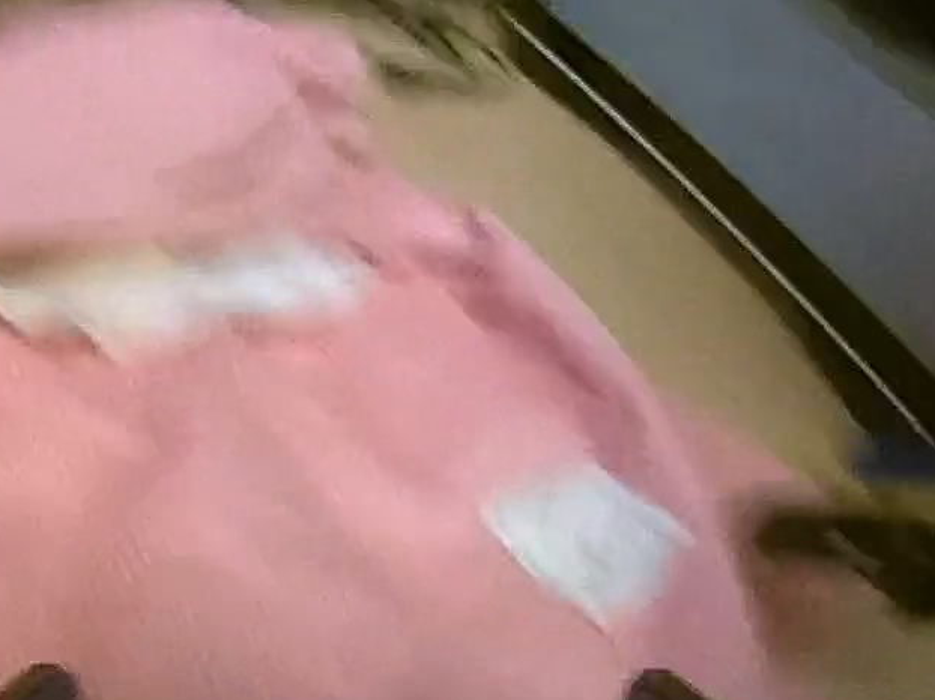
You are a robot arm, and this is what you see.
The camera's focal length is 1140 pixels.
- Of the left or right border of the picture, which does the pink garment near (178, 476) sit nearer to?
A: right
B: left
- B: left
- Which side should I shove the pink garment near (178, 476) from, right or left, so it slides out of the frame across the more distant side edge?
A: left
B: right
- A: left
